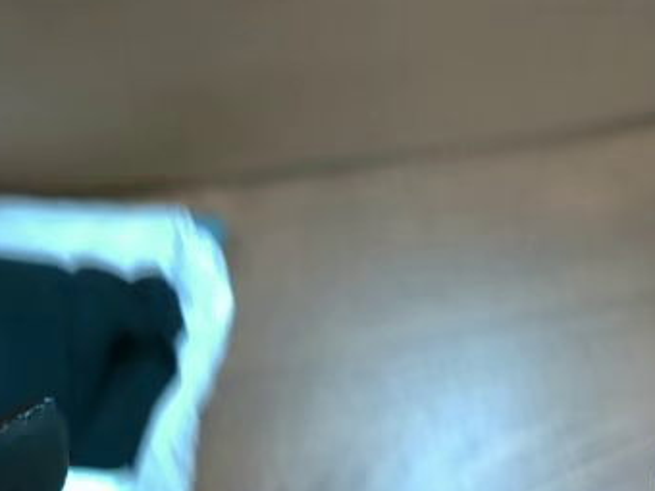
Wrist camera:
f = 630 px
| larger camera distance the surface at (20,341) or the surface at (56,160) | The surface at (56,160) |
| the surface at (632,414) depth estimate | 48.2 centimetres |
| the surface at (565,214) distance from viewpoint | 55.3 centimetres |
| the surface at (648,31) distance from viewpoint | 44.3 centimetres |
